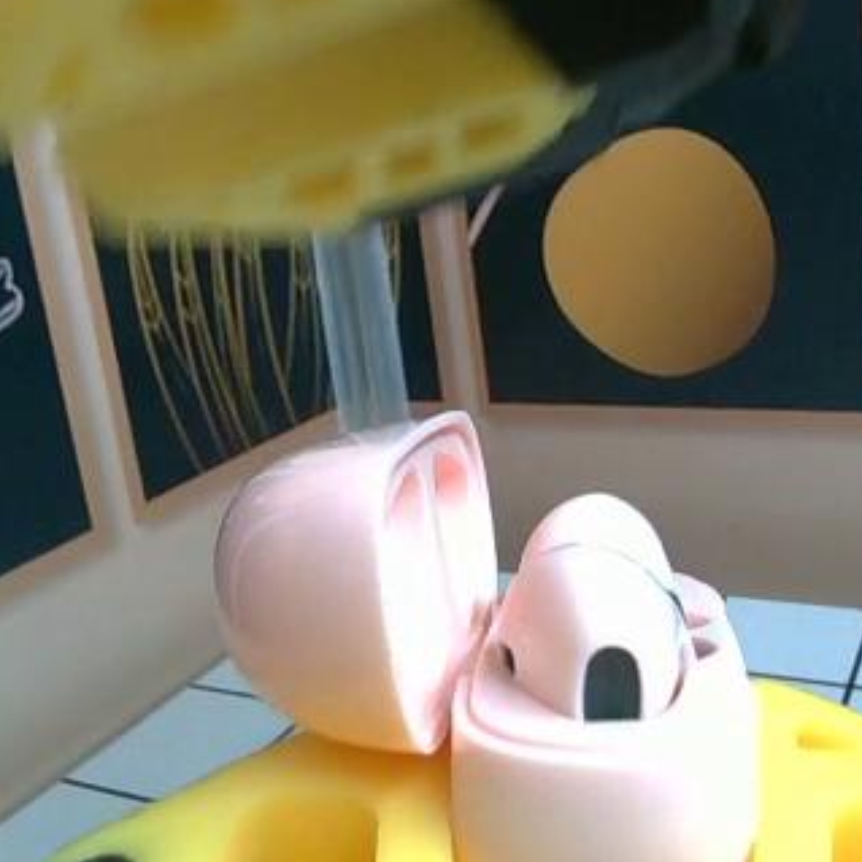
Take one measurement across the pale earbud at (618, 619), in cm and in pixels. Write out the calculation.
True size ≈ 1.3 cm
Edge pixels: (519, 575), (690, 651)
Apparent size = sqrt((690 - 519)^2 + (651 - 575)^2) = 187 px
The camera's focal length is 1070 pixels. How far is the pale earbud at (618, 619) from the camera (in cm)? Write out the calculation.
Depth = focal length * true size / apparent size = 1070 * 1.3 / 187 = 7.4 cm
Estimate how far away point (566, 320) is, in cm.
81.8
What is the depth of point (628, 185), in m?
0.769
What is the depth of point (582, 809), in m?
0.062
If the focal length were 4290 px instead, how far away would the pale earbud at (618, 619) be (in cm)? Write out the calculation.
Depth = focal length * true size / apparent size = 4290 * 1.3 / 187 = 29.8 cm
